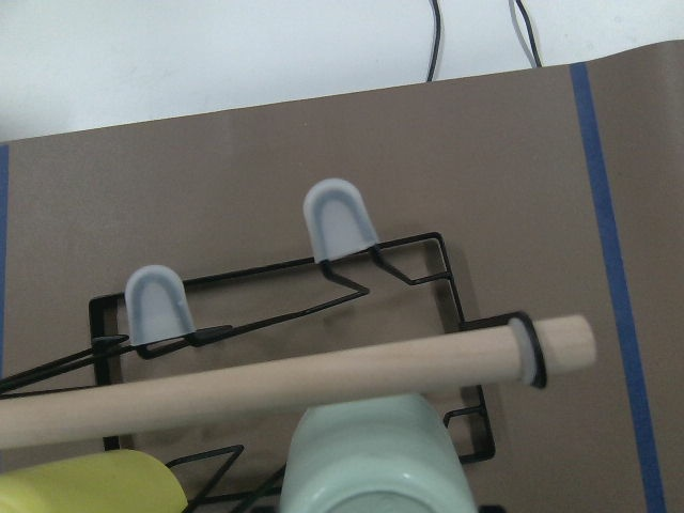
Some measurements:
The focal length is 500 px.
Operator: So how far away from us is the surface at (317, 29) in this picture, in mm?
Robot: 461 mm
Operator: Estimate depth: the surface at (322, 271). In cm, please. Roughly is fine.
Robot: 32 cm
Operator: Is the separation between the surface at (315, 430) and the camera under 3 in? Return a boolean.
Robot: false
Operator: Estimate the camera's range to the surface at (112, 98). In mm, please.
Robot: 475 mm
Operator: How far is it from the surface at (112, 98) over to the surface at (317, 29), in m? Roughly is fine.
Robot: 0.21 m
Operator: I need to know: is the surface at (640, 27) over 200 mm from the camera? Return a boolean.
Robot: true
